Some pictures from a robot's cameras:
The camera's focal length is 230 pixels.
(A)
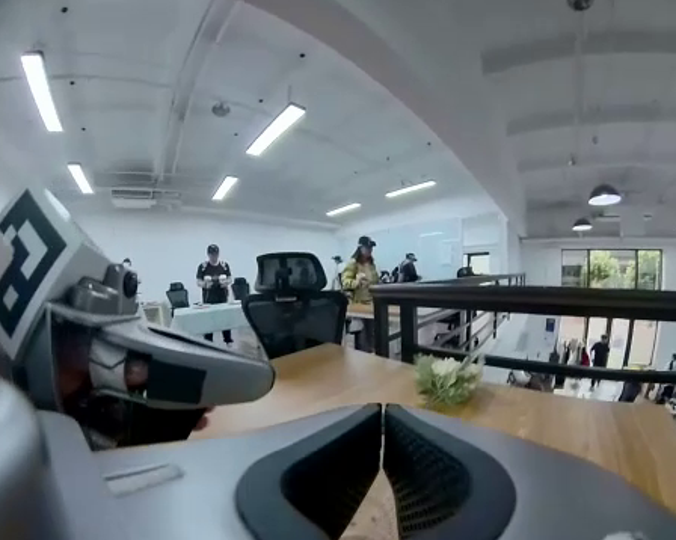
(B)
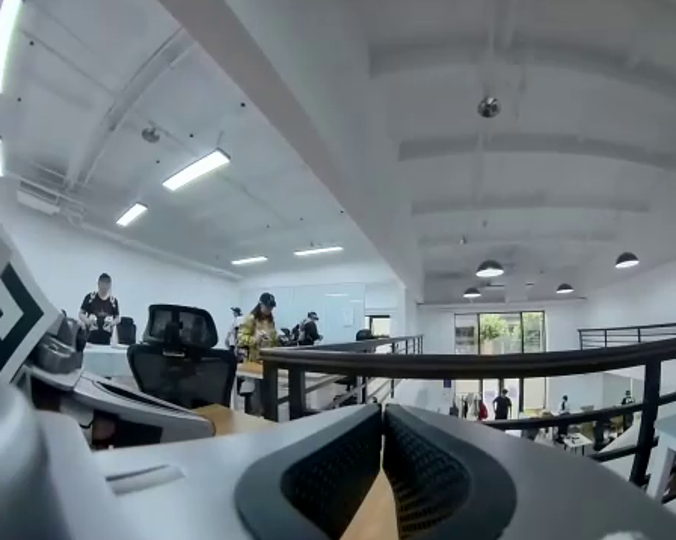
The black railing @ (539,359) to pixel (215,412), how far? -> I get 4.1 feet.
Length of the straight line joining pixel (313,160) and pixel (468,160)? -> Roughly 9.7 feet.
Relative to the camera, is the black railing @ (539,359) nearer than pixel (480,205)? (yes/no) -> yes
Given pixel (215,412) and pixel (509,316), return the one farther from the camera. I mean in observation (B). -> The farther one is pixel (509,316).
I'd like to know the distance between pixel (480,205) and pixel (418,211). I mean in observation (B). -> It's about 4.3 feet.
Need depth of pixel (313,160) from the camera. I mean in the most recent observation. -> That's 5.0 feet.
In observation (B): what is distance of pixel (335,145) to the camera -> I'd say 4.9 feet.
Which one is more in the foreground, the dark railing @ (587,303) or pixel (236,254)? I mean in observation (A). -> The dark railing @ (587,303) is closer to the camera.
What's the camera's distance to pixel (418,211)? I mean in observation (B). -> Its depth is about 15.2 feet.
